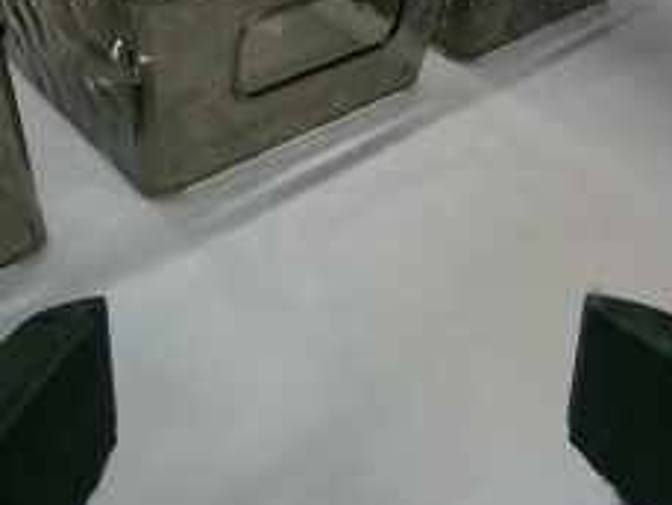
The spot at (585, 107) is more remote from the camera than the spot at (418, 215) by 7.5 cm.
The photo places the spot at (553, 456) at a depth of 18.6 cm.
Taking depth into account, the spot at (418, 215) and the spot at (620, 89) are 16.2 cm apart.
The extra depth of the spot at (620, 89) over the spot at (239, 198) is 10.2 cm.
